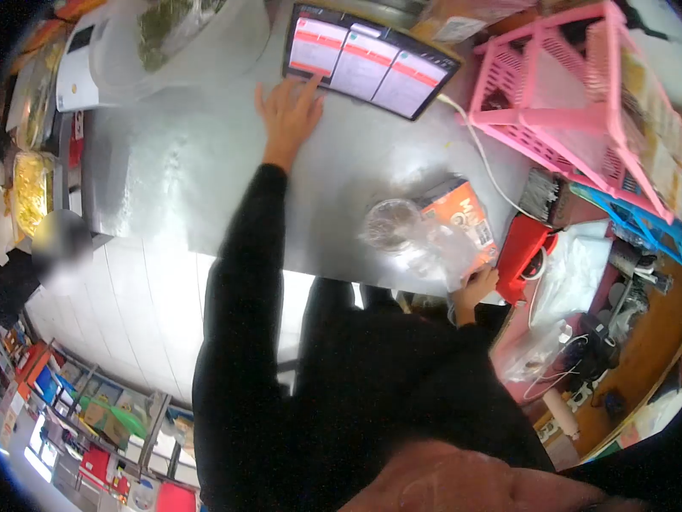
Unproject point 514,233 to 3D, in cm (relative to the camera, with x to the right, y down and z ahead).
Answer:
(39.6, -5.6, 50.5)

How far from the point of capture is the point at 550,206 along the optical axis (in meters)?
0.49

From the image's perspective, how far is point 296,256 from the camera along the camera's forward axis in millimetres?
516

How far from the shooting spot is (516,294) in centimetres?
50.6

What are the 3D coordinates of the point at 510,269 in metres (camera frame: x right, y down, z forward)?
(0.388, 0.029, 0.512)

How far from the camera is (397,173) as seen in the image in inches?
18.24

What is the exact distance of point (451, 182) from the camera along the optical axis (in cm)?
46.9

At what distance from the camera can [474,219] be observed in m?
0.43

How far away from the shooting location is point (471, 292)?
0.53m

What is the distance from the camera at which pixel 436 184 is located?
476 mm

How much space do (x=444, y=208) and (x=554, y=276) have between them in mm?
379

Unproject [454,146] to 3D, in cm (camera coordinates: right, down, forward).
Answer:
(21.2, -21.1, 43.6)

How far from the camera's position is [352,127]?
1.396 feet
